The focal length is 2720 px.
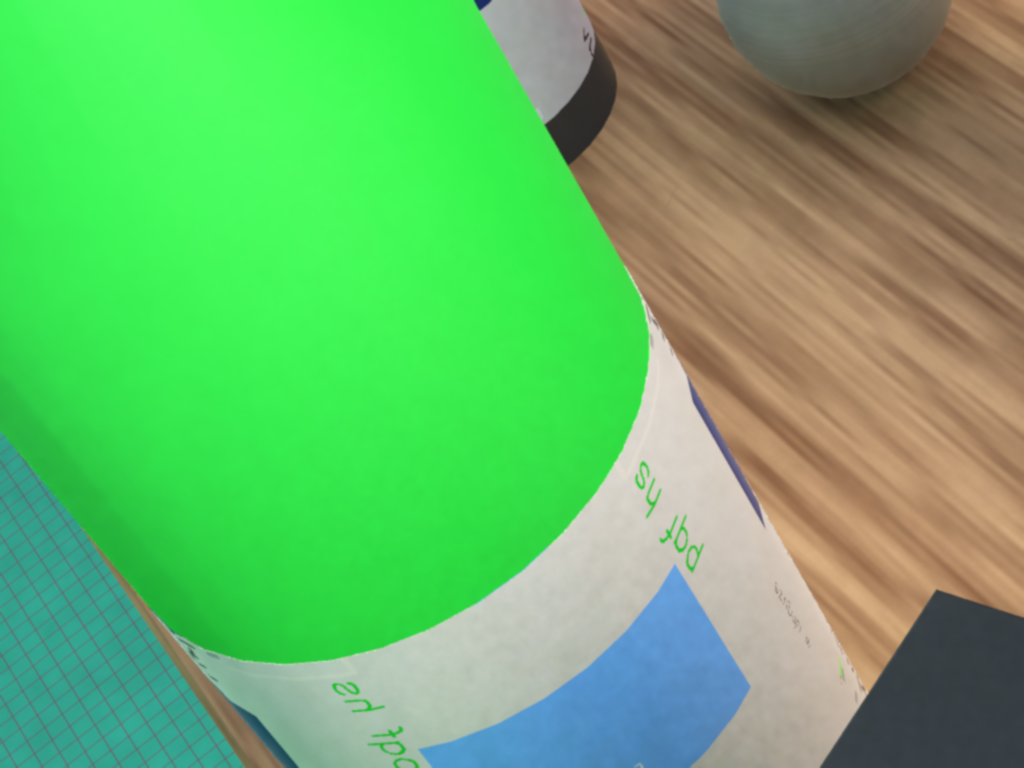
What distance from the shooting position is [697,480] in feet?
1.332

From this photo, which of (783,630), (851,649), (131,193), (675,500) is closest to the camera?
(131,193)

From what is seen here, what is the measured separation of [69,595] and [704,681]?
60.60 inches

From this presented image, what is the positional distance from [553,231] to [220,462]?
56 mm

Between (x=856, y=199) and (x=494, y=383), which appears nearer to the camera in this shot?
(x=494, y=383)

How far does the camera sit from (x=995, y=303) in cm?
59.3

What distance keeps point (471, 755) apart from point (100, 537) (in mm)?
63

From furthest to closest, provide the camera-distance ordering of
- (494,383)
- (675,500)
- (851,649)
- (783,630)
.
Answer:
1. (851,649)
2. (783,630)
3. (675,500)
4. (494,383)

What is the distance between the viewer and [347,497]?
0.360m

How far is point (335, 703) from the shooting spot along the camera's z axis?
0.391 meters

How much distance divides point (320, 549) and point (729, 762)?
0.089 meters

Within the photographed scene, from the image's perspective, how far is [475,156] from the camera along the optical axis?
35.3 cm

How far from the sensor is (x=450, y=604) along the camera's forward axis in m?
0.377

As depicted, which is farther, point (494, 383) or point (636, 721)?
point (636, 721)

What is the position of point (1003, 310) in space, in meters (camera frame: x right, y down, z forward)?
(0.107, -0.016, 0.591)

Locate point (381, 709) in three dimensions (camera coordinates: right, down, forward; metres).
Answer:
(-0.019, 0.047, 0.391)

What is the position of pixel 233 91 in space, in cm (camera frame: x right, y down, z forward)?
(-3.3, -3.5, 32.6)

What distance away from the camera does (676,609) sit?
1.320 ft

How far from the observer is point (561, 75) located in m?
0.674

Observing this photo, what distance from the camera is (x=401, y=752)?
0.398 meters

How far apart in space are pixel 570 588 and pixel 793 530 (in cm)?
19.6

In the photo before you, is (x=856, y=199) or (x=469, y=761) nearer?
(x=469, y=761)

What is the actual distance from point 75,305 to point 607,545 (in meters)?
0.092
